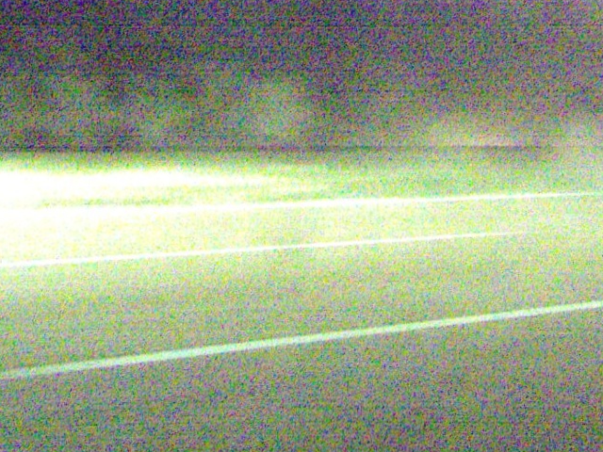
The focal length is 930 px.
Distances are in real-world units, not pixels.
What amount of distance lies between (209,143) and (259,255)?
30.4ft

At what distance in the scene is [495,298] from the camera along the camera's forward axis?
7.33 metres

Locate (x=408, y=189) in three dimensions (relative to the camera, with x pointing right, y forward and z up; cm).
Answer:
(190, 1632, 63)

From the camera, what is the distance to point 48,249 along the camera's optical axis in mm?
9546

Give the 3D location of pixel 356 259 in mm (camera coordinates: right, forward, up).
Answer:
(547, 9195, -308)

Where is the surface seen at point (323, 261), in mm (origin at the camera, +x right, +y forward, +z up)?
(219, 9080, -317)

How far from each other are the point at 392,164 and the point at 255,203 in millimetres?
3269

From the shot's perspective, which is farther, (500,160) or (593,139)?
(593,139)

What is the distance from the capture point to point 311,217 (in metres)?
12.3

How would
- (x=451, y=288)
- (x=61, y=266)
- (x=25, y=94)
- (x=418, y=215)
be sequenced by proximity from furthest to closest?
(x=25, y=94) → (x=418, y=215) → (x=61, y=266) → (x=451, y=288)

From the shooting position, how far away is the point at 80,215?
12.9m

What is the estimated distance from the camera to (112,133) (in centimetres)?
1713

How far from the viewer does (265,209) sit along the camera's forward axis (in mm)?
12980

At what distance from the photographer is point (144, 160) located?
14.6 meters

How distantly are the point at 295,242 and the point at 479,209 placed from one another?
12.6 ft

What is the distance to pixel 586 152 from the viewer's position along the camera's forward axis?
18.9m

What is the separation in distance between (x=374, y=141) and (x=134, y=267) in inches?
342

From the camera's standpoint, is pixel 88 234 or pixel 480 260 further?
pixel 88 234

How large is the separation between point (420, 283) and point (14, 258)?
152 inches

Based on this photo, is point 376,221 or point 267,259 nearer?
point 267,259

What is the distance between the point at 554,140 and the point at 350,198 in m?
5.51

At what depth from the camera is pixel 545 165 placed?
1826 centimetres

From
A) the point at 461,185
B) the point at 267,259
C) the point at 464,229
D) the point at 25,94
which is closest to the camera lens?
the point at 267,259
